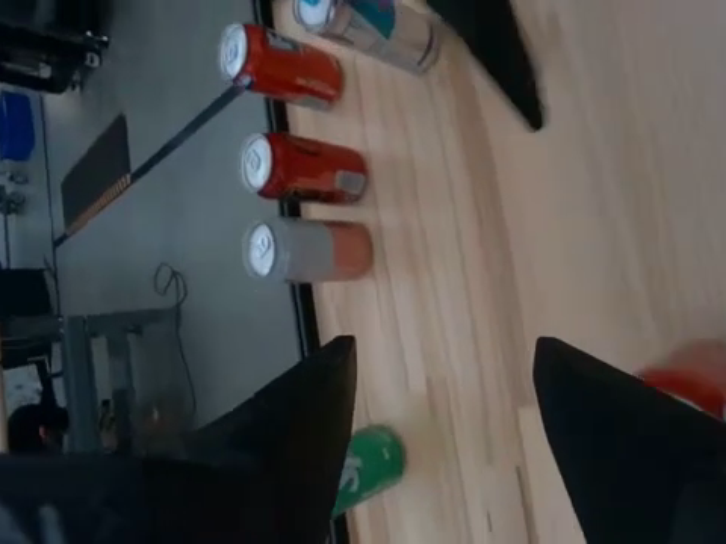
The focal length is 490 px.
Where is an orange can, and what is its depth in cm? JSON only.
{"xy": [273, 65], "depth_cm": 48.4}
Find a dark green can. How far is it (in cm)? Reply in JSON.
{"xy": [374, 469], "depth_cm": 46.7}
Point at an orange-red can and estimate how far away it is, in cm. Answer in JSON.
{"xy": [297, 166], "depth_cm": 46.0}
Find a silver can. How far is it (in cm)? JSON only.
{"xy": [380, 27], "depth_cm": 40.6}
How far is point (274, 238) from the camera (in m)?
0.447
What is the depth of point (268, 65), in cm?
48.1
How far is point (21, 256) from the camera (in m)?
4.689
